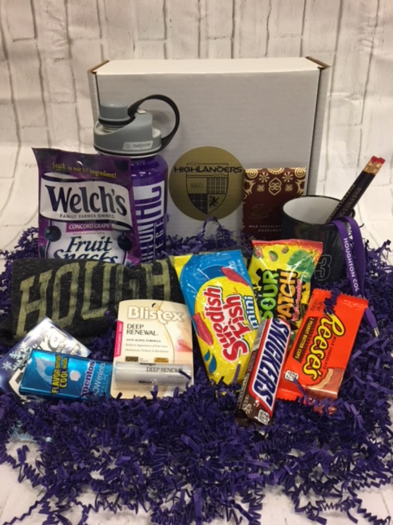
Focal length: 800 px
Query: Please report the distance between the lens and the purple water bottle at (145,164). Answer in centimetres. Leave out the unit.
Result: 95.5
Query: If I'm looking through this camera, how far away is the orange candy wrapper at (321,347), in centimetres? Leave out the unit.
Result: 84.4
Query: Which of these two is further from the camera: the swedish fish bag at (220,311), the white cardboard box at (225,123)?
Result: white cardboard box
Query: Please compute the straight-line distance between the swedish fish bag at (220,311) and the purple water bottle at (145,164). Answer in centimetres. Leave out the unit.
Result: 21.1
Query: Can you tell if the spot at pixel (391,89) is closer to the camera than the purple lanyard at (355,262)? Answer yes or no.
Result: No
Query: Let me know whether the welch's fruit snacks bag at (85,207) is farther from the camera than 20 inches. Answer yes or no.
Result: Yes
